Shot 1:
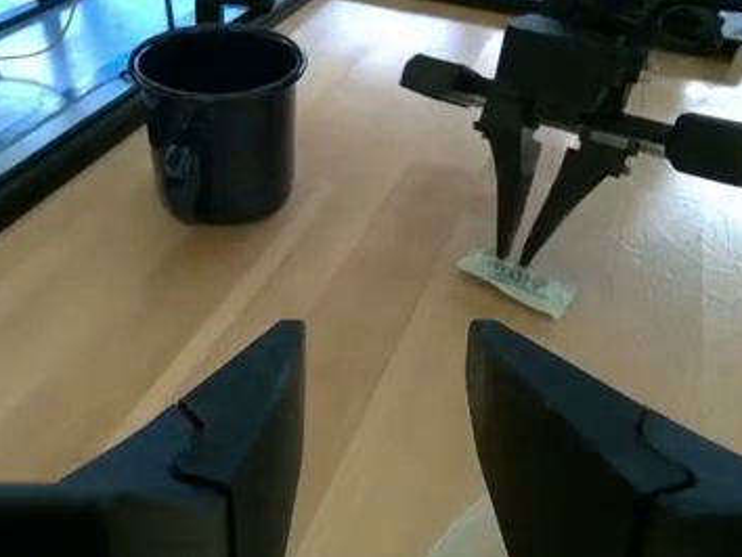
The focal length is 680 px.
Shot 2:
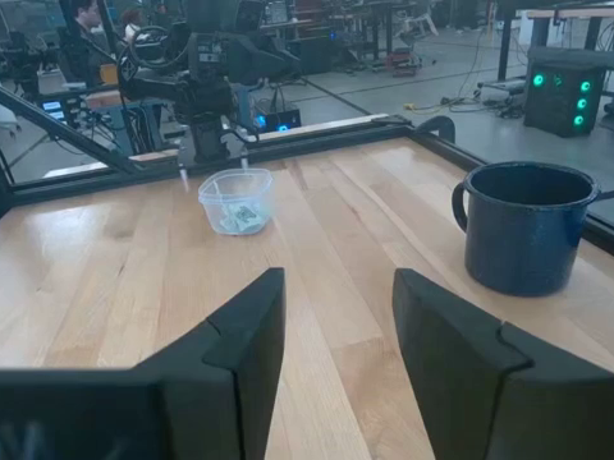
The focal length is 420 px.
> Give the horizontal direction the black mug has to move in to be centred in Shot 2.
left
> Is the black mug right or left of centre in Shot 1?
left
